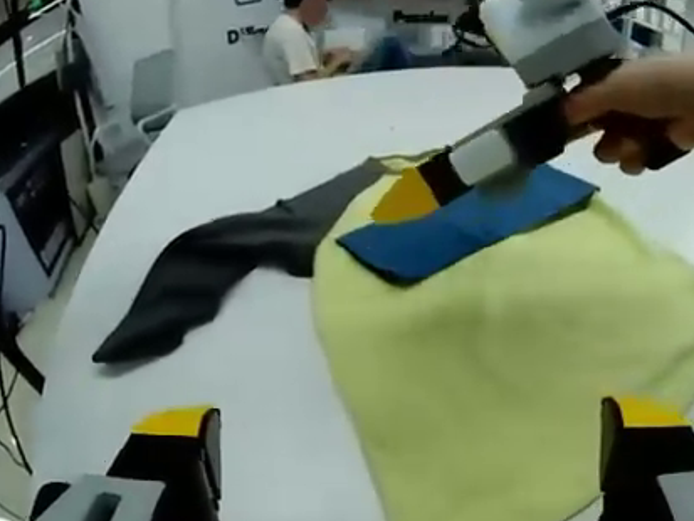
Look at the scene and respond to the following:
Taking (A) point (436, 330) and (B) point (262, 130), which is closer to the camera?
(A) point (436, 330)

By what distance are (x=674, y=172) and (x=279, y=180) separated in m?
0.648

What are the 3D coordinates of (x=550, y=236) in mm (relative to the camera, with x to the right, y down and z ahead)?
(196, -23, 306)

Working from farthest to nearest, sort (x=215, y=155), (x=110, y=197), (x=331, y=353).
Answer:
(x=110, y=197), (x=215, y=155), (x=331, y=353)

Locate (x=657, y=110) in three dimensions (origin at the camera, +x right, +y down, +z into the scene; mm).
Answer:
(149, -75, 113)

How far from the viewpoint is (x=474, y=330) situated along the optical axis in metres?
0.237

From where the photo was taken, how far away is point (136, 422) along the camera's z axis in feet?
0.675

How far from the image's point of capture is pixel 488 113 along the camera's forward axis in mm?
632

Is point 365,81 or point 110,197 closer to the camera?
point 365,81

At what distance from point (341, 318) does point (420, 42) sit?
259.1 cm

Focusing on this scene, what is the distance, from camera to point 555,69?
0.464 feet

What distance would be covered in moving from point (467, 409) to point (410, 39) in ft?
9.789

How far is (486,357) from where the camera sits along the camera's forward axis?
8.62 inches

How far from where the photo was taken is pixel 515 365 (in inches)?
8.22

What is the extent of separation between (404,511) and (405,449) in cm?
3.8

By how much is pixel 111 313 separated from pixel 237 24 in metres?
2.552

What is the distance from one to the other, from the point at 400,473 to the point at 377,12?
2.935 meters

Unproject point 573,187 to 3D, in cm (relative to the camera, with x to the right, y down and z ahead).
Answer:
(27.0, -8.8, 35.9)

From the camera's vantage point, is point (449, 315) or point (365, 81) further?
point (365, 81)

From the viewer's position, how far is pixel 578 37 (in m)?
0.123

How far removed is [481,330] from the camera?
0.236 metres

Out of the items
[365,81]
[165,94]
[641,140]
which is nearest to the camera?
[641,140]

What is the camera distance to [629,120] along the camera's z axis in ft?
0.485
